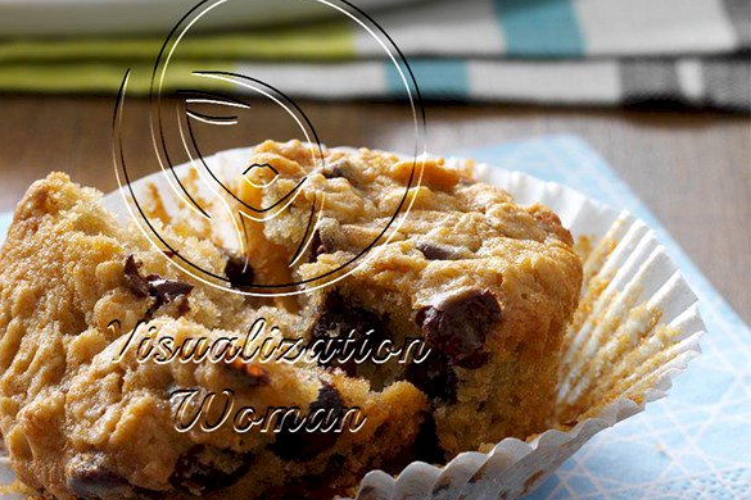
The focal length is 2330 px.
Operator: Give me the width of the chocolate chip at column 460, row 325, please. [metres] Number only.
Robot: 0.012
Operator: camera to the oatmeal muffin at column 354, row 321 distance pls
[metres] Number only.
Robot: 0.349
